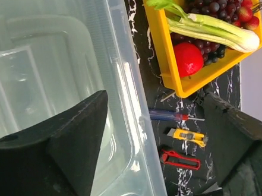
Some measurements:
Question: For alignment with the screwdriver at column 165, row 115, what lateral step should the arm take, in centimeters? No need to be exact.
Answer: right 2 cm

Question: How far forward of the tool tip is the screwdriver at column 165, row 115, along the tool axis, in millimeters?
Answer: about 161 mm

